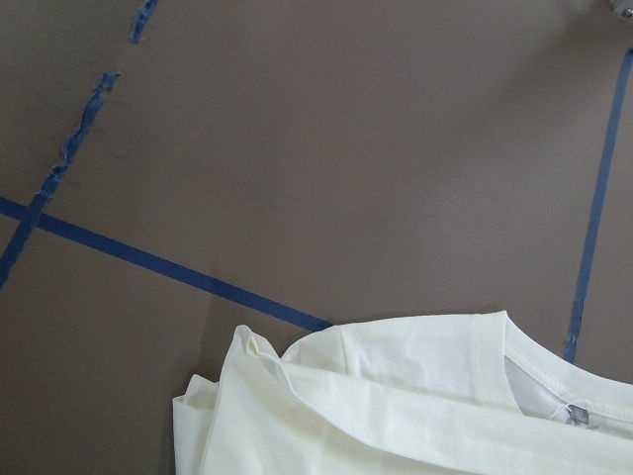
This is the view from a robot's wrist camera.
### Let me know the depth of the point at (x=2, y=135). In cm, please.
30.8cm

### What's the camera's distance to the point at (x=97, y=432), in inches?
11.2in

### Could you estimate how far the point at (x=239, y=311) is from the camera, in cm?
31.6cm

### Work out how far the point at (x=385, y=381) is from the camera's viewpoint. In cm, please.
31.8cm

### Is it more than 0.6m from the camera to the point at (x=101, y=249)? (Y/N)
N

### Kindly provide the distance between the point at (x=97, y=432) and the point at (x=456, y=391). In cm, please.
24.0cm

